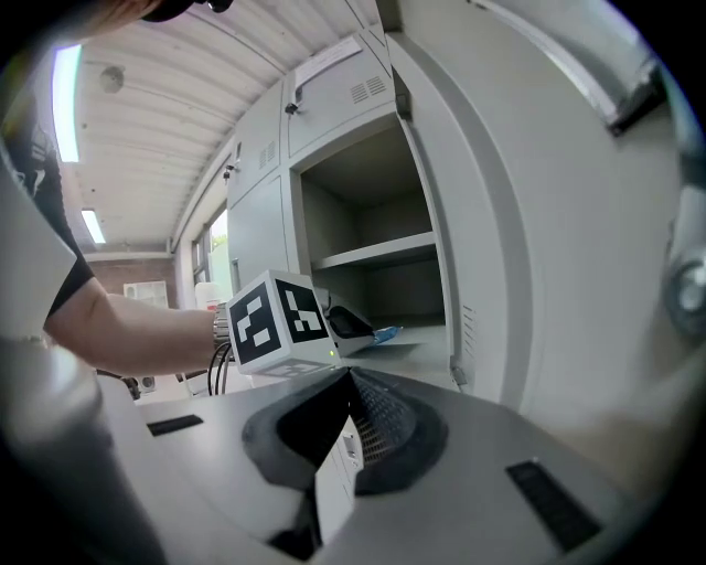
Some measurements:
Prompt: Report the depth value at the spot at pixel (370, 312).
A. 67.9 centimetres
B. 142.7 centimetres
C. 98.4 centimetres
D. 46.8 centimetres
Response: A

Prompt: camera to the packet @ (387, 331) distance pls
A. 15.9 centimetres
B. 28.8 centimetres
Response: B

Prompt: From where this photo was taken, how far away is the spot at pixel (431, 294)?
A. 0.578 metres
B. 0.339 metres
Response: A

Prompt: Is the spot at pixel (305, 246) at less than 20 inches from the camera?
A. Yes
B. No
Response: A

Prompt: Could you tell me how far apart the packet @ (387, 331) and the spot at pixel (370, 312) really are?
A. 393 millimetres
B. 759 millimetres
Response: A

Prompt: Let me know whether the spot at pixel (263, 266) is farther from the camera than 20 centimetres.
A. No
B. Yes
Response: B

